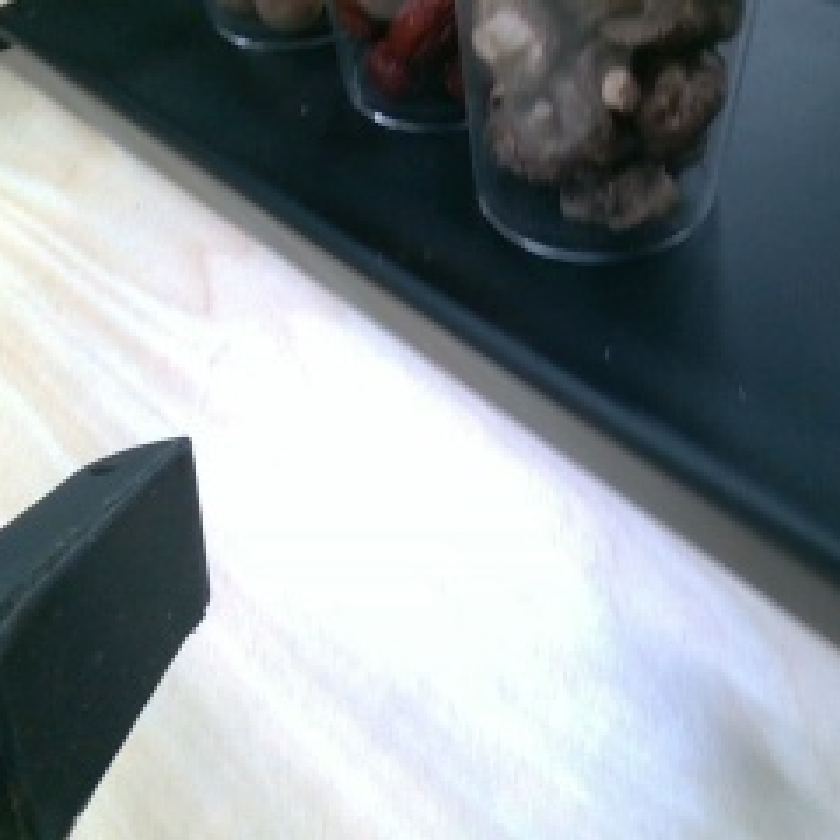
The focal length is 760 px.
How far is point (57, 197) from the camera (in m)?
0.234
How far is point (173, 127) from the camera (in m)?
0.227
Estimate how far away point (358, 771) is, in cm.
13.5
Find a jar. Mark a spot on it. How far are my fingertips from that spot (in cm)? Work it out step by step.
Where the fingertips would meet: at (542, 463), depth ≈ 11.2 cm
Jar: at (603, 78), depth ≈ 15.2 cm
Ahead = object depth - fingertip depth = 15.2 - 11.2 = 4.0 cm
Right of the fingertips ≈ 1.6 cm
Down from the fingertips ≈ -7.5 cm
Distance = sqrt(ahead^2 + right^2 + down^2) = sqrt(4.0^2 + 1.6^2 + (-7.5)^2) = 8.6 cm
